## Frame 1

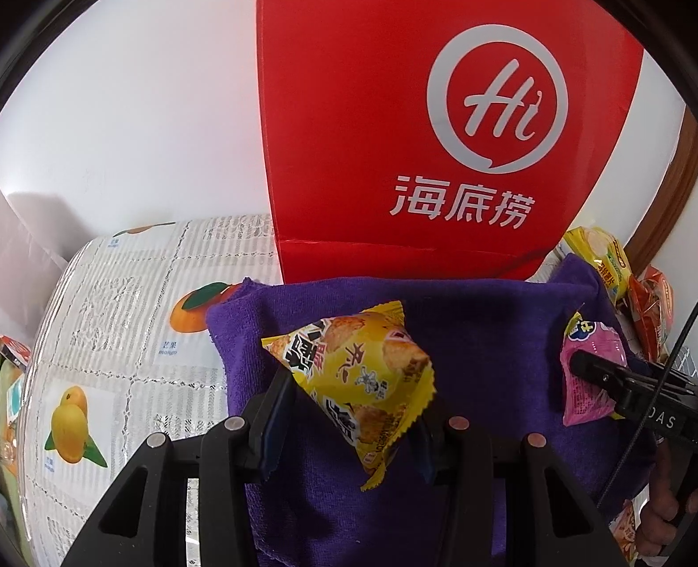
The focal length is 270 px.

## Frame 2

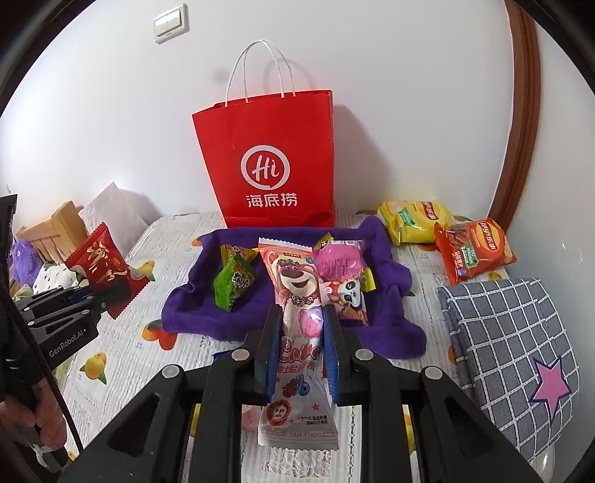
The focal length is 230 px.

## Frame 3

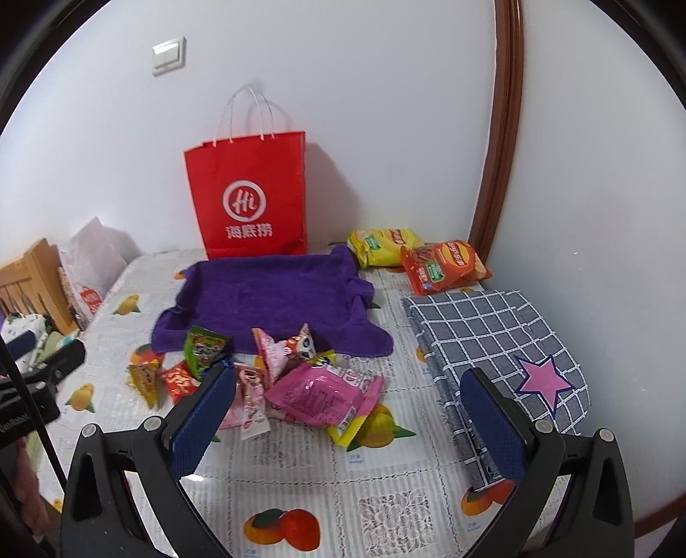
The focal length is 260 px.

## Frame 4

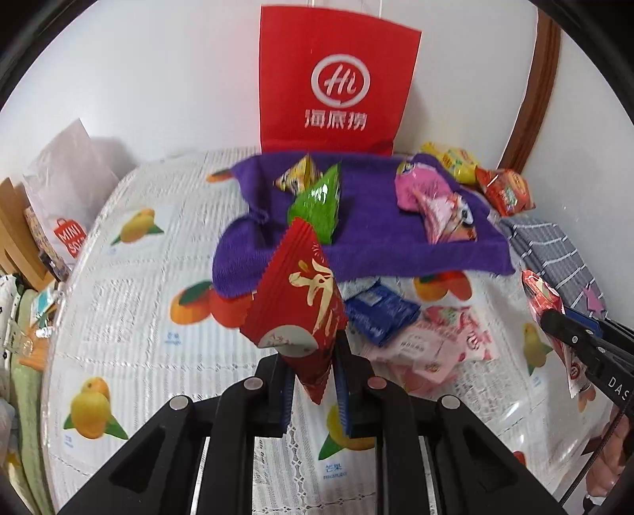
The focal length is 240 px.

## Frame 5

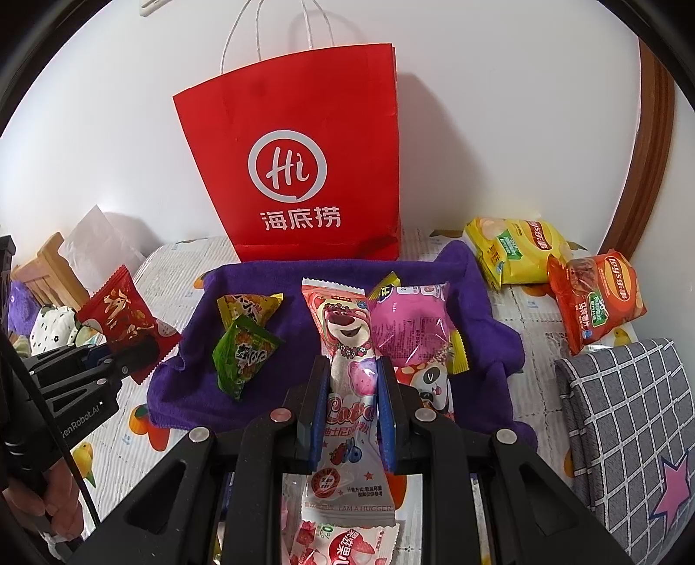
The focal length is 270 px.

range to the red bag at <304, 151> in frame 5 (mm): 228
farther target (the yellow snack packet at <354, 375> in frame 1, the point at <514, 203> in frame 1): point at <514, 203> in frame 1
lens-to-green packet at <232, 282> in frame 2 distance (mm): 322
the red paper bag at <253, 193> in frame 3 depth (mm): 442
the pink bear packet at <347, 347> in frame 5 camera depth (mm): 114
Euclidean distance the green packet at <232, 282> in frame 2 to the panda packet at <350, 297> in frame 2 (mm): 167
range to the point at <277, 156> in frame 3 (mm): 407
